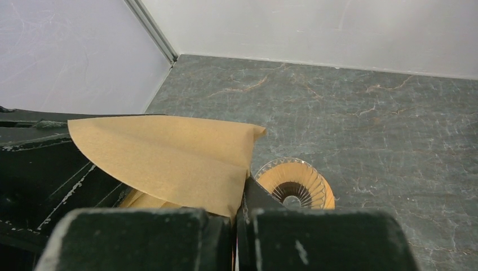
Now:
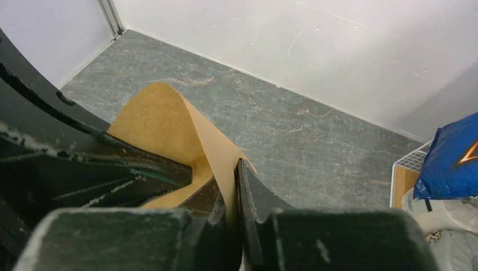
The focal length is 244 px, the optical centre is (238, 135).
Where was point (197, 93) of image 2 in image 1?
[253, 97]
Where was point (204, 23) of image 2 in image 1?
[245, 26]
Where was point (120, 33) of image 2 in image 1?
[175, 59]
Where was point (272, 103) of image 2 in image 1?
[334, 87]
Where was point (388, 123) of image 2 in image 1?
out of view
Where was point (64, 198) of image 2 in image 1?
moved
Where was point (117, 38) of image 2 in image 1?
[174, 65]
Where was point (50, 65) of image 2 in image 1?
[127, 104]
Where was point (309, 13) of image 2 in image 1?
out of view
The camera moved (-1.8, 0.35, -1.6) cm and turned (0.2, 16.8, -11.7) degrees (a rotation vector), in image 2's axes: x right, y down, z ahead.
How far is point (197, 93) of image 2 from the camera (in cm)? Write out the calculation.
Match in image 1: (253, 97)
Lens distortion: small
With the camera's turn undone = (253, 97) rotated by (-0.2, -16.8, 11.7) degrees = (189, 94)
Shift in x = 189 - 197 = -8 px, too small to triangulate
Estimated depth ≈ 65.9 cm
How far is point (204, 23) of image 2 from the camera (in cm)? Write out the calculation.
Match in image 1: (245, 26)
Lens distortion: small
With the camera's turn undone = (245, 26) rotated by (-0.2, -16.8, 11.7) degrees = (195, 21)
Shift in x = 195 - 204 = -9 px, too small to triangulate
Estimated depth ≈ 64.1 cm
